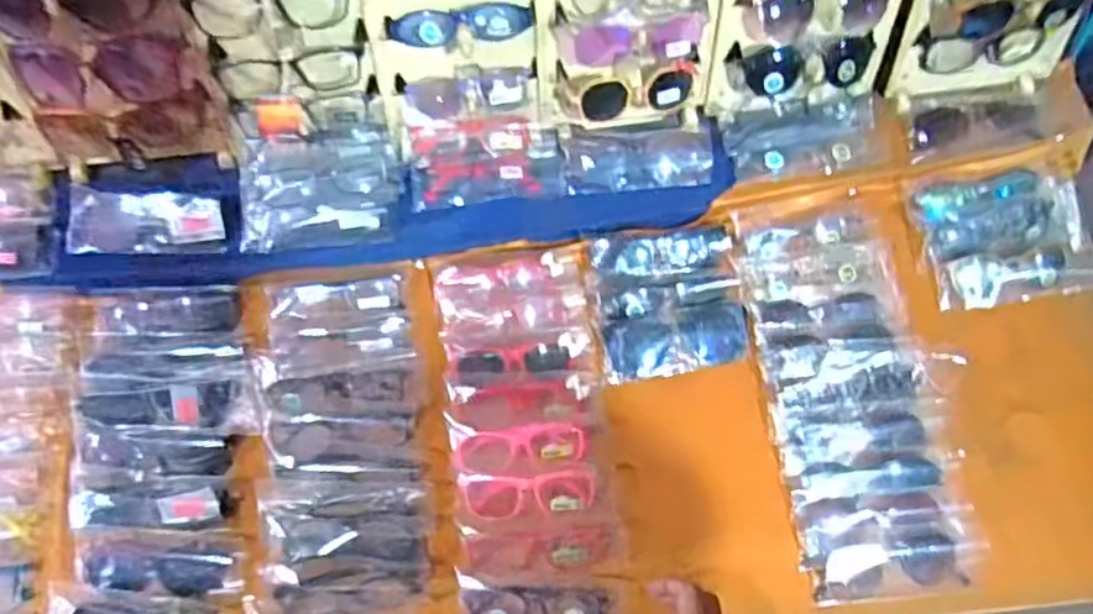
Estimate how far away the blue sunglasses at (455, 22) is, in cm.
67.8
